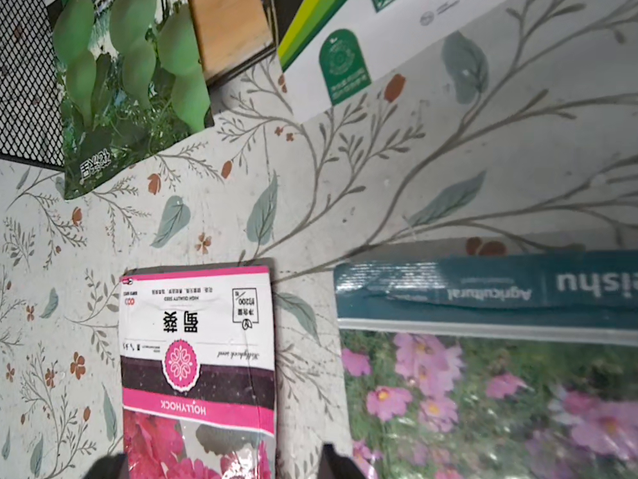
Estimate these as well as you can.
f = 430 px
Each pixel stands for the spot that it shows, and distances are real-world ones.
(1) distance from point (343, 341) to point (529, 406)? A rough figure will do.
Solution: 63 mm
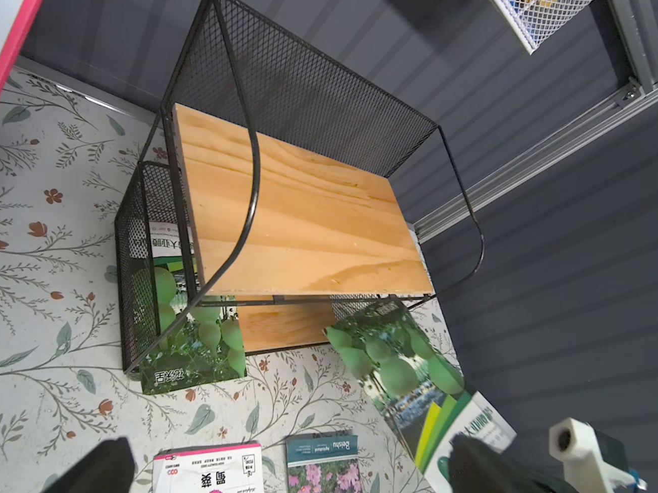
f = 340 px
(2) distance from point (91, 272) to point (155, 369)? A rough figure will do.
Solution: 113 mm
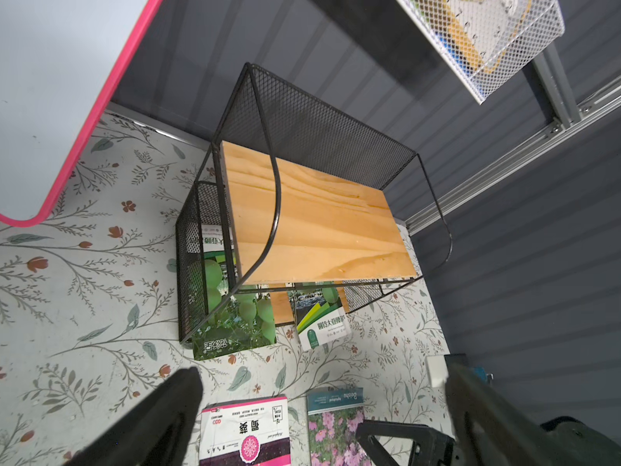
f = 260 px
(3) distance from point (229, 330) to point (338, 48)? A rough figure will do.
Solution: 426 mm
